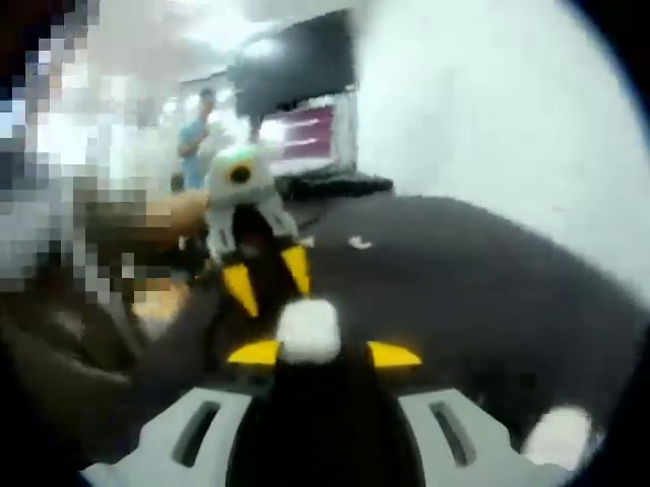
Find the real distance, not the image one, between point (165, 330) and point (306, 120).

Approximately 84.9 cm

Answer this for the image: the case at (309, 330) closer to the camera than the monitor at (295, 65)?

Yes

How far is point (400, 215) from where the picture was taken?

Approximately 48.0 cm

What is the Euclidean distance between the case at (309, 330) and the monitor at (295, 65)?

Approximately 89.2 cm

